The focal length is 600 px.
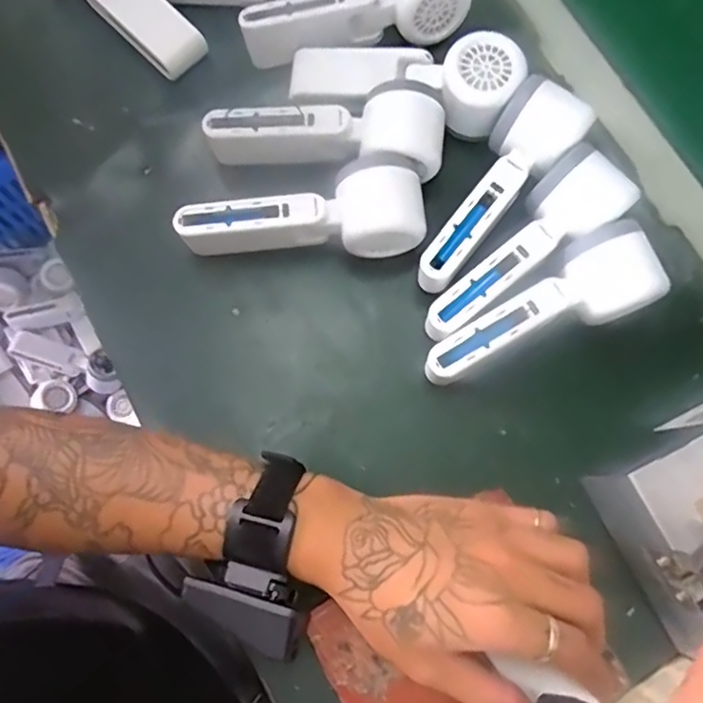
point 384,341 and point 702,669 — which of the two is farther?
point 384,341

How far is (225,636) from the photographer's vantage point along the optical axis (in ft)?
1.739

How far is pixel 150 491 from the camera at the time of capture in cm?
32.6

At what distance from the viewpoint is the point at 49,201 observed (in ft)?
1.424

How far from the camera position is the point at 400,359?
1.377 ft

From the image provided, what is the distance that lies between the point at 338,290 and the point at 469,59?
0.598 feet

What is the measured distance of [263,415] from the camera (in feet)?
1.358

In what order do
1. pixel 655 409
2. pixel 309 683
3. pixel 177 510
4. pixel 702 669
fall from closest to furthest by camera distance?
1. pixel 702 669
2. pixel 177 510
3. pixel 309 683
4. pixel 655 409

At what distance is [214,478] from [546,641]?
0.188 m

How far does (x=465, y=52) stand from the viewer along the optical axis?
41.3 centimetres

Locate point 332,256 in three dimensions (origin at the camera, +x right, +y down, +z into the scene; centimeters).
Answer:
(-1.4, -6.9, 43.0)

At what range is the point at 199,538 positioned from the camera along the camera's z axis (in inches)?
12.76

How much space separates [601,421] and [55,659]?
0.375 meters

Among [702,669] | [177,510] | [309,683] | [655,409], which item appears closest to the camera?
[702,669]

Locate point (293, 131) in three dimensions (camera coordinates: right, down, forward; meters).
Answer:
(-0.040, -0.152, 0.411)

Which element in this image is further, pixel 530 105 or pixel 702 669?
pixel 530 105

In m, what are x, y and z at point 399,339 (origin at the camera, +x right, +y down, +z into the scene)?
(0.033, -0.009, 0.422)

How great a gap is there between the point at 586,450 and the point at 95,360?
71.3 centimetres

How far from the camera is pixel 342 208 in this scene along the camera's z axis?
402 mm

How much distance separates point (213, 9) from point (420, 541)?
16.52 inches

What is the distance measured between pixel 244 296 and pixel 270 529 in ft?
0.582

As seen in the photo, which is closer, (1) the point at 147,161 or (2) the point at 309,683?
(2) the point at 309,683

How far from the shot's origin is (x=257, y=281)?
0.427 m
